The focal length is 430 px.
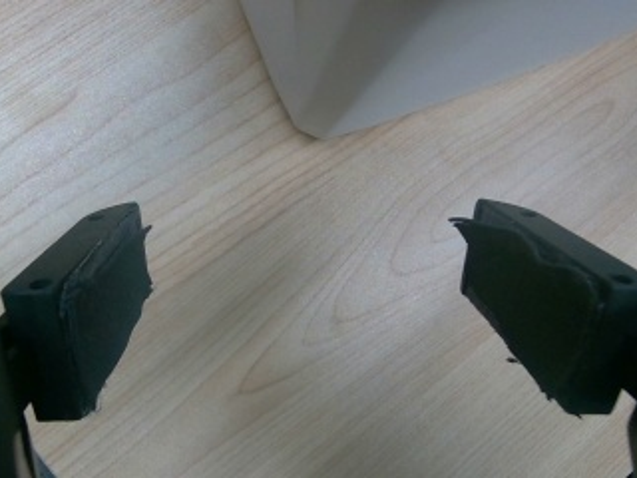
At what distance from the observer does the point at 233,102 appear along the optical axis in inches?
6.72

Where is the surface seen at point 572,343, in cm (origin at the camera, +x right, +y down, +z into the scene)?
(4.3, 1.8, 7.7)

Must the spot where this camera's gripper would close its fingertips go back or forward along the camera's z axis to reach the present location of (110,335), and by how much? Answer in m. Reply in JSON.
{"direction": "back", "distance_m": 0.026}

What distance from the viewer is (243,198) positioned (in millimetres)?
169

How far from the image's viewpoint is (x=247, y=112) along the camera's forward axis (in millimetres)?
172

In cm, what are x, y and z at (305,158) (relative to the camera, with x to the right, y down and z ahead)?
(-0.6, -3.3, 17.5)

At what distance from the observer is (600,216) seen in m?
0.202

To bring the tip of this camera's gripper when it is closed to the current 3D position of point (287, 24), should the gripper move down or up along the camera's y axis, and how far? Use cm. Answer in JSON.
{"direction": "up", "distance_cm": 5.7}

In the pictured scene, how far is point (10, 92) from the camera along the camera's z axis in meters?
0.153

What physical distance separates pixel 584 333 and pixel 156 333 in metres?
0.137

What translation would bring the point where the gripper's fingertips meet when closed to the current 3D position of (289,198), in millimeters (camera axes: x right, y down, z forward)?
(-6, -12, 66)

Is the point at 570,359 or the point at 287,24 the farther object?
the point at 287,24

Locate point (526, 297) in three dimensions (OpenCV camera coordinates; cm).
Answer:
(4.0, 1.1, 8.8)

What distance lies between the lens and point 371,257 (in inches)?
7.04

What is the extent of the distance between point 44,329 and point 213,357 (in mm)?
103

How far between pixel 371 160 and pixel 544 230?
99 millimetres

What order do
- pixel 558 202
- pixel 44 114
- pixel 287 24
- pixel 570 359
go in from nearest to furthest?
pixel 570 359
pixel 287 24
pixel 44 114
pixel 558 202

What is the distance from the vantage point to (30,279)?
0.224ft

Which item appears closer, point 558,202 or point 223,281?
point 223,281

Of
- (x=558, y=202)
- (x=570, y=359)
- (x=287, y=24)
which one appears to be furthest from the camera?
(x=558, y=202)

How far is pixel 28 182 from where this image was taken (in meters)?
0.153

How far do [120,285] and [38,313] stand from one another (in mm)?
23

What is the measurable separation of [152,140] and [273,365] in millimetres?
100

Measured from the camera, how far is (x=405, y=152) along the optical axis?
0.185m

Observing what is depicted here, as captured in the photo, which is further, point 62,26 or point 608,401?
point 62,26

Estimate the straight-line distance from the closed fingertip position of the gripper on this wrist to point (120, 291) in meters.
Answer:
0.044

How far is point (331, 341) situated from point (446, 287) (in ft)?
0.175
